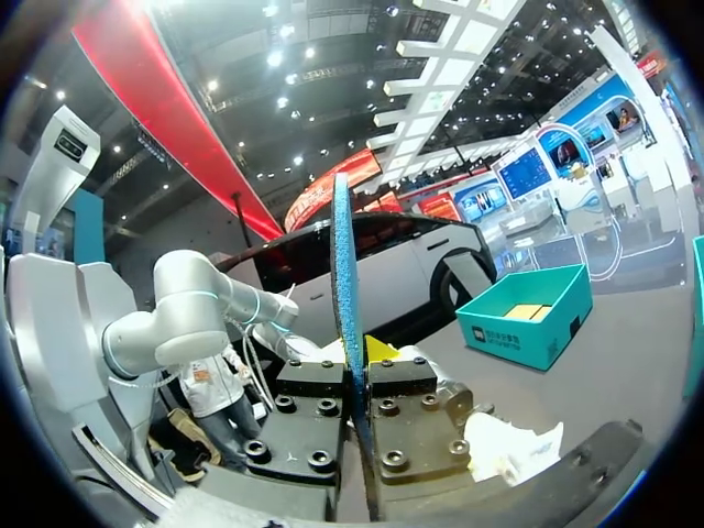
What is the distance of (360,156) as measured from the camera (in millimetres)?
6571

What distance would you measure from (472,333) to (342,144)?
725.0 cm

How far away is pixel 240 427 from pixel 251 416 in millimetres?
113

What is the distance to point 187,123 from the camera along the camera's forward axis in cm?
349.7

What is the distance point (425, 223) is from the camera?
9.493ft

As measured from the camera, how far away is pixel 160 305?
0.878 feet

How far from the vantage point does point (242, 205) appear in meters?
5.81

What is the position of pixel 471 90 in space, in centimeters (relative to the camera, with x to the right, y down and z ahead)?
(385.2, -548.9, 575.7)

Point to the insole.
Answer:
(344, 274)

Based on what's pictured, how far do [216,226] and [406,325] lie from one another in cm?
545.8

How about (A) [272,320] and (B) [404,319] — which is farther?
(B) [404,319]

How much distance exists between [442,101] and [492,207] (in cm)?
387.6

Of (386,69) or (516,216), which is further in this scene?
(516,216)

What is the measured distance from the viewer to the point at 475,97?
6.03m

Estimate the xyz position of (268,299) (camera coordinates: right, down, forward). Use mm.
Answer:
(-238, 125, 592)

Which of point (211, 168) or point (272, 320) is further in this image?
point (211, 168)

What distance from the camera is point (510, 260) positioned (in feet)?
18.86

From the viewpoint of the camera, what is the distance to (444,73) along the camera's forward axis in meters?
5.04
